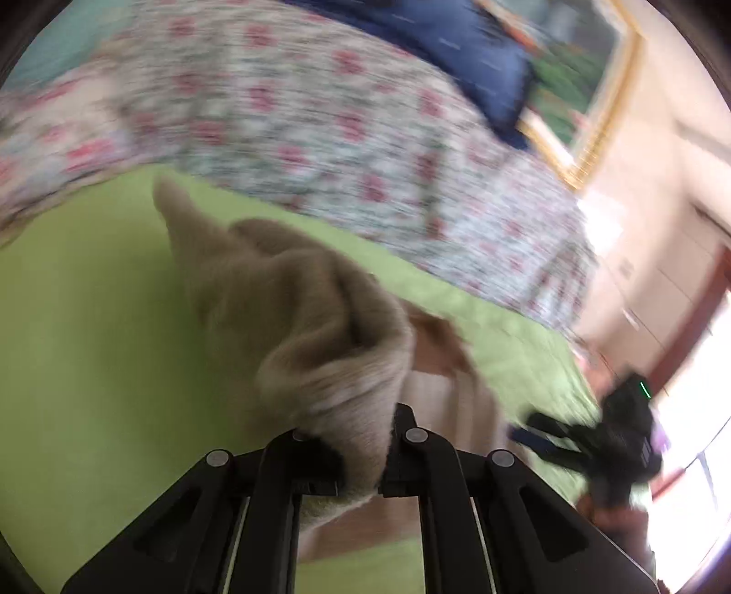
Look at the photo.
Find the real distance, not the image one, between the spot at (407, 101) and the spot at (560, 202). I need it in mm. 507 mm
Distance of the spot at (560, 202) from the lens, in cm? 56.9 cm
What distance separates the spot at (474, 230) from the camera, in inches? 20.2 in
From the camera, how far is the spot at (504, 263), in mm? 597 mm
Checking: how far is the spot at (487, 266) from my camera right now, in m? 0.585 m
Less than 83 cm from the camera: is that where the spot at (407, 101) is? yep
